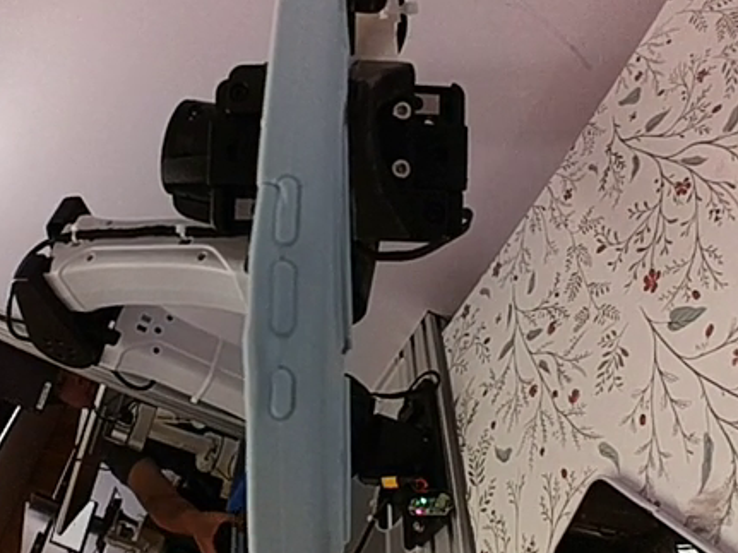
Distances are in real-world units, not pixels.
Q1. Can you estimate how far the point at (x=26, y=356) is from the point at (x=416, y=435)?
A1. 26.3 inches

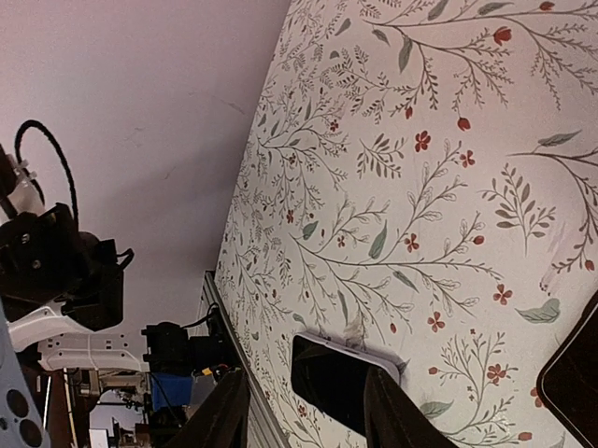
Q2. Can you estimate how far the point at (x=406, y=147) is from the point at (x=107, y=383)?
A2. 54.5 inches

